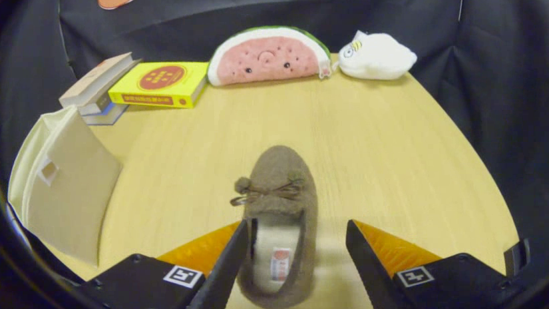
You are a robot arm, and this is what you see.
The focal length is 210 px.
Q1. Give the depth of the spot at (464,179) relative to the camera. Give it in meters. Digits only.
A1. 0.257

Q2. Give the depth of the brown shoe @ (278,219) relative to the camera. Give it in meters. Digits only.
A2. 0.200

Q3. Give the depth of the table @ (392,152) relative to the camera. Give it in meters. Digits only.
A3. 0.321

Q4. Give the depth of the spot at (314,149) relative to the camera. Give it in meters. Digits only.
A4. 0.344

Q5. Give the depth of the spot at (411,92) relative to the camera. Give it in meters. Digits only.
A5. 0.444

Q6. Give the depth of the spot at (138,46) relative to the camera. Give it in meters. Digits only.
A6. 0.650

